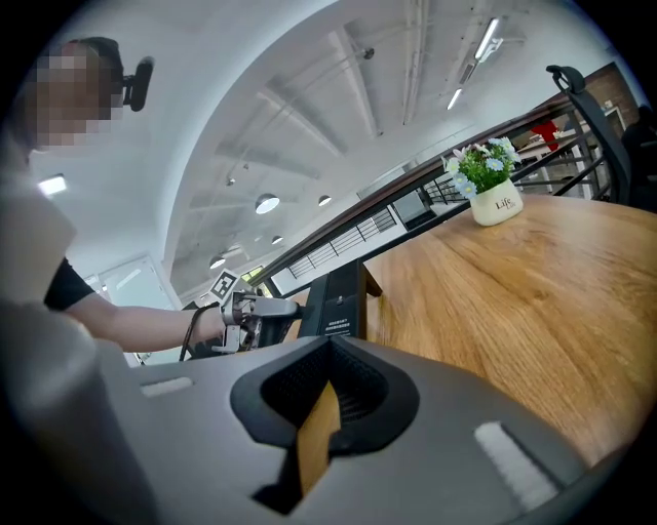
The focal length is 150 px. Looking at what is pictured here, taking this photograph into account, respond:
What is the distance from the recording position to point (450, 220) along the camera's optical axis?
0.454m

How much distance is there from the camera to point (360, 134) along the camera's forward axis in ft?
14.402

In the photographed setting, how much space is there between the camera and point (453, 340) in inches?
5.22

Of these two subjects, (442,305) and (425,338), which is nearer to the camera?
(425,338)

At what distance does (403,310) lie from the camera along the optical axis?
235 mm

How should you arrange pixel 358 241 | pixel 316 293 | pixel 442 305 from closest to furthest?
1. pixel 442 305
2. pixel 316 293
3. pixel 358 241

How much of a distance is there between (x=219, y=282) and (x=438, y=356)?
39.3cm

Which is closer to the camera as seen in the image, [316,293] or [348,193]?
[316,293]

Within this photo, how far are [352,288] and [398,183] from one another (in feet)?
1.756

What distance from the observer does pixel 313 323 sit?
0.242 m

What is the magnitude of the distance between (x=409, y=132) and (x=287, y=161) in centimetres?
441.6

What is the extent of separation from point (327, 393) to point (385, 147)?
21.852 feet

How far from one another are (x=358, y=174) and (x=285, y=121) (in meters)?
3.692

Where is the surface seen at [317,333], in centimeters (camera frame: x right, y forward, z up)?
(-2.1, 22.4, -11.2)

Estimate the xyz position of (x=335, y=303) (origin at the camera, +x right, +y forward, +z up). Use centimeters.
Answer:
(0.6, 24.2, -6.8)

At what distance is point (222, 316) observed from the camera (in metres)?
0.236

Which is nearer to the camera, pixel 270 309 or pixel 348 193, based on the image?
pixel 270 309

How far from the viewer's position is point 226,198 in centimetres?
360.1

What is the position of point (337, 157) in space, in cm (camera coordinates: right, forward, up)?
(20.6, 507.9, 378.7)

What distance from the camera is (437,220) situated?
586 mm

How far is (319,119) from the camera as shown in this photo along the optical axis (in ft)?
10.047

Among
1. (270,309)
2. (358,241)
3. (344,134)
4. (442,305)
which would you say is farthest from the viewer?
(358,241)

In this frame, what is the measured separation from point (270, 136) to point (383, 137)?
3967mm
